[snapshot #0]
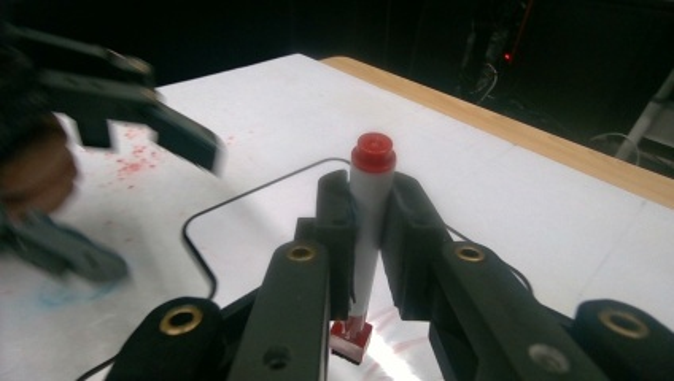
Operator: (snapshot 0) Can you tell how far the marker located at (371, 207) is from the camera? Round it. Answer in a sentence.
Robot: It's roughly 0.09 m from the lens.
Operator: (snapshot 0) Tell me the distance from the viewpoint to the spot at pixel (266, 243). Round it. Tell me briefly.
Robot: Close to 0.25 m.
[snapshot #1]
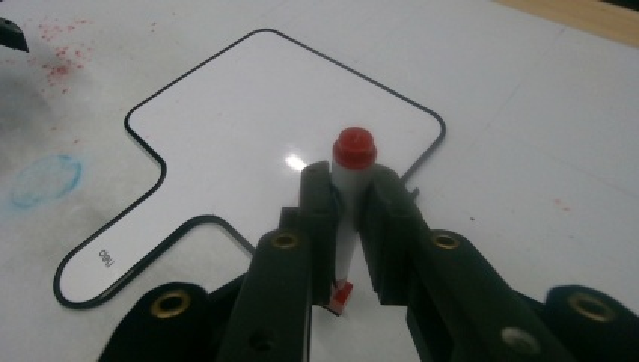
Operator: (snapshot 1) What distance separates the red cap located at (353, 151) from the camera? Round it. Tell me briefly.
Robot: 0.08 m or so.
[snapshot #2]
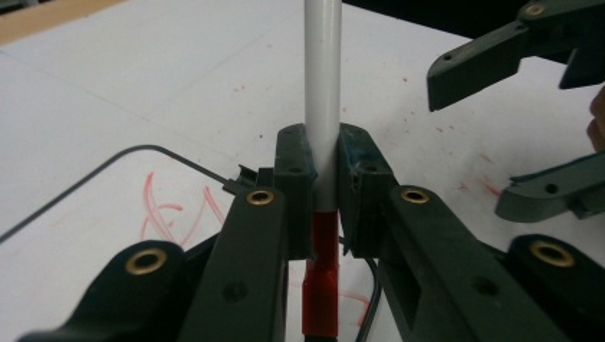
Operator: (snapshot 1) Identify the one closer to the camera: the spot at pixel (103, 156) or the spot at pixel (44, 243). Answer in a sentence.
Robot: The spot at pixel (44, 243) is closest.
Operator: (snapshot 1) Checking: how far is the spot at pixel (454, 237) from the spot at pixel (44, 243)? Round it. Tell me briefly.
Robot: ~0.25 m
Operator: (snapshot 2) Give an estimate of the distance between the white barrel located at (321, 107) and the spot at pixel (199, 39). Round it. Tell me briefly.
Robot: Just about 0.25 m.
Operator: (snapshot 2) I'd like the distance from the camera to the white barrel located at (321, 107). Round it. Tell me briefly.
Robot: About 0.08 m from the camera.
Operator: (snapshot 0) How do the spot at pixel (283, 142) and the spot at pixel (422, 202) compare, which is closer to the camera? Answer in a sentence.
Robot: Pretty sure it's the spot at pixel (422, 202).
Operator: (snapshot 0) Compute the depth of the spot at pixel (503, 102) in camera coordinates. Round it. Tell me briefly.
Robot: Looks like 1.84 m.
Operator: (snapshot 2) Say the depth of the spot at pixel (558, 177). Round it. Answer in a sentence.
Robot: It's 0.09 m away.
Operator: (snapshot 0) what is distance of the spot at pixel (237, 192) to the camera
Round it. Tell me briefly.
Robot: 0.30 m from the camera.
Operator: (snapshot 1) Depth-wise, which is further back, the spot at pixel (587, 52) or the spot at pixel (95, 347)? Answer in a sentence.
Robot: I'd go with the spot at pixel (587, 52).
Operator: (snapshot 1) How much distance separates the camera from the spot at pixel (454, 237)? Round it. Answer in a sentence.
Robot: Its depth is about 0.07 m.
